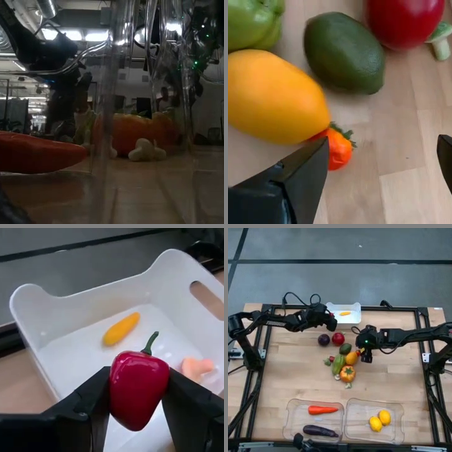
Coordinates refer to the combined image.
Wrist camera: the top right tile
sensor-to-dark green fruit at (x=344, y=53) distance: 14.2 cm
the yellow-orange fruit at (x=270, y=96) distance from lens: 11.8 cm
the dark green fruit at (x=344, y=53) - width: 6.1 cm
